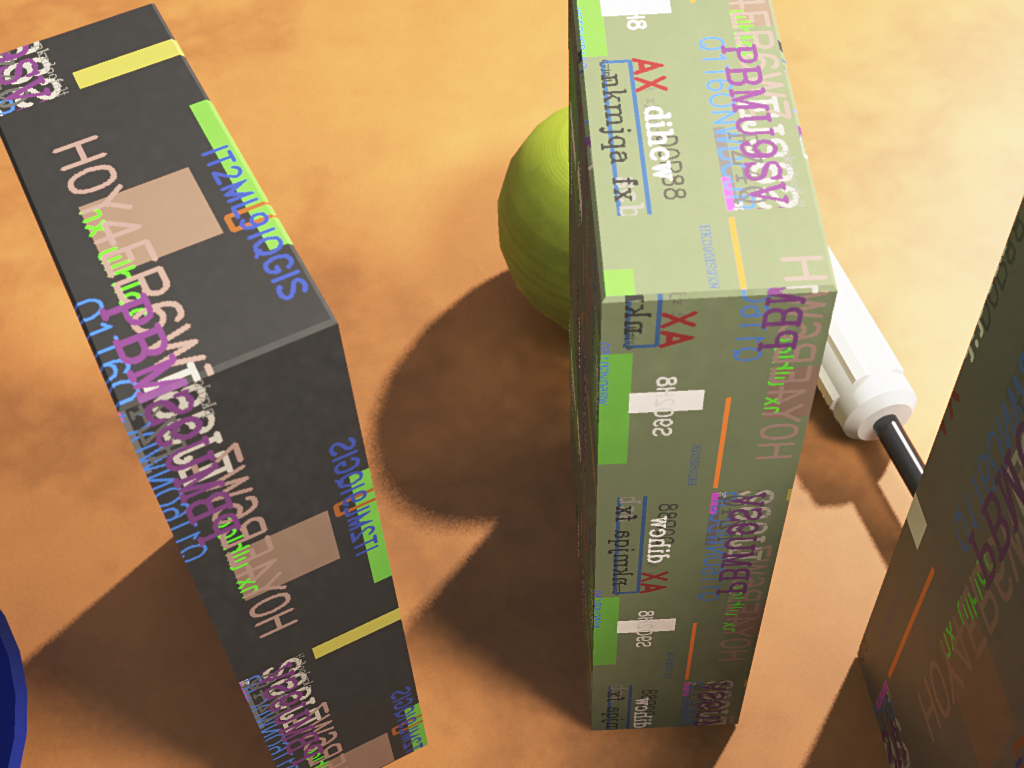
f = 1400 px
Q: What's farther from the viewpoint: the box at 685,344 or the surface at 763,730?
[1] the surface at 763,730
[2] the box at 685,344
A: [1]
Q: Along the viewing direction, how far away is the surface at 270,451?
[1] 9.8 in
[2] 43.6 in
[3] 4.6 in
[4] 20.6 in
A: [1]
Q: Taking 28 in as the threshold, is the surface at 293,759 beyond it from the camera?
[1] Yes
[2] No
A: [2]
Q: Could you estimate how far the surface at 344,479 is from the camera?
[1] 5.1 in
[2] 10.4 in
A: [2]
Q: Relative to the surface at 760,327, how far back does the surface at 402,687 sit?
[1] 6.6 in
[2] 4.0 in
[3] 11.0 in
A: [2]
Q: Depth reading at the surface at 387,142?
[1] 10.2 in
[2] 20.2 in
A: [2]
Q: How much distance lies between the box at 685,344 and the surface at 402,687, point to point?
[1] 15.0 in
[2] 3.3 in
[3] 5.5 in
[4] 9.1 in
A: [3]
